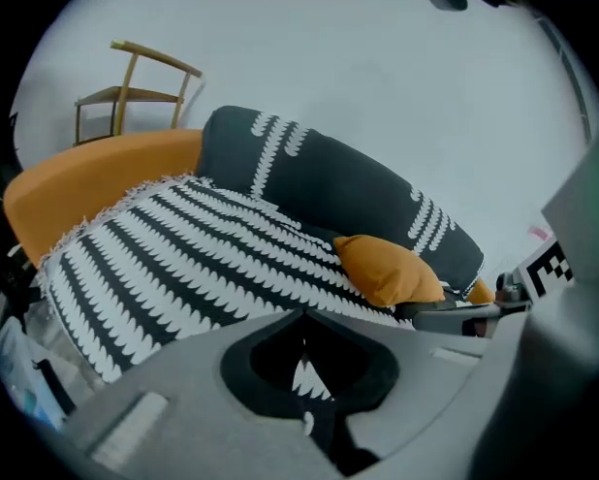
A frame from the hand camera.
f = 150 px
how far away is the spot at pixel [287, 159] from the camera in this shot
A rough figure will do.

approx. 16 inches

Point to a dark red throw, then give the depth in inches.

not visible

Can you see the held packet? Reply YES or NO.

NO

Quick one: depth of the throw seen at [188, 256]? A rough figure will do.

approx. 9 inches

Judging from the image, how far is the spot at pixel [249, 265] from the spot at pixel [376, 167]? A rough figure will do.

approx. 19 inches

